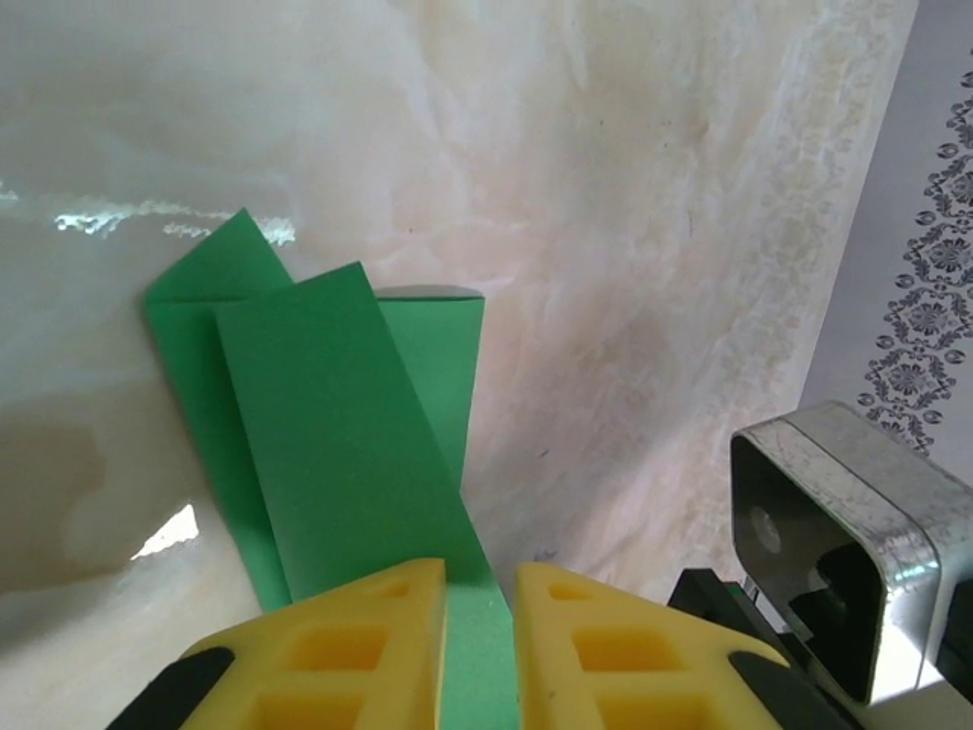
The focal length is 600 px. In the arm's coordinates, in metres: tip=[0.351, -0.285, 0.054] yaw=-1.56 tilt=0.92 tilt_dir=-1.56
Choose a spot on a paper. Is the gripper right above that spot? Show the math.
Paper: pixel (335, 425)
Spot straight below the gripper: (481, 588)
Error right in the image ≈ -0.008 m
Error up in the image ≈ 0.026 m
Image right, in the arm's axes = (cos(yaw), sin(yaw)) = (cos(-1.56), sin(-1.56)) = (0.011, -1.000)
Image up, in the arm's axes = (-sin(yaw), cos(yaw)) = (1.000, 0.011)
Move = error right * image right + error up * image up = -0.008 * (0.011, -1.000) + 0.026 * (1.000, 0.011) = (0.026, 0.008) m
New position = tip + move = (0.351, -0.285) + (0.026, 0.008) = (0.377, -0.277) m
Length of the move = sqrt(0.026^2 + 0.008^2) = 0.027 m
Lined up (within 0.02 m)? 0.027 >= 0.02, so no
